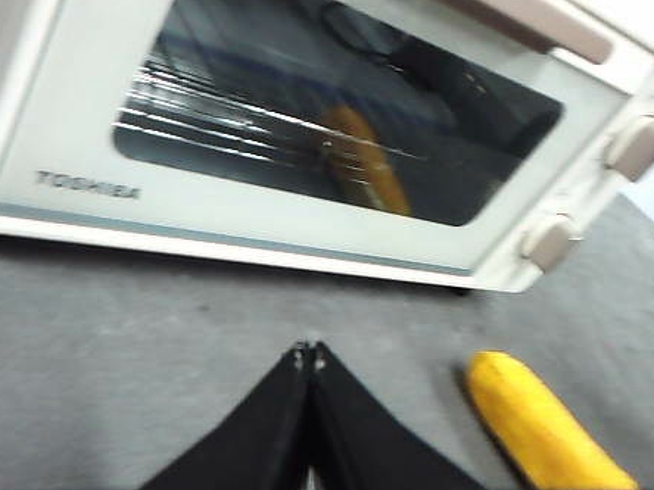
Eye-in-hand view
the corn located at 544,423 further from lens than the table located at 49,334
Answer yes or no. Yes.
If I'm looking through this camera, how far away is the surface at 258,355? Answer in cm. 31.8 cm from the camera.
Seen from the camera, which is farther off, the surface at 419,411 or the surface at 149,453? The surface at 419,411 is the farther one.
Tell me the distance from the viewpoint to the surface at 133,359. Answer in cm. The camera is 27.4 cm from the surface at 133,359.
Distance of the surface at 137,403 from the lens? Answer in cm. Roughly 25.9 cm.
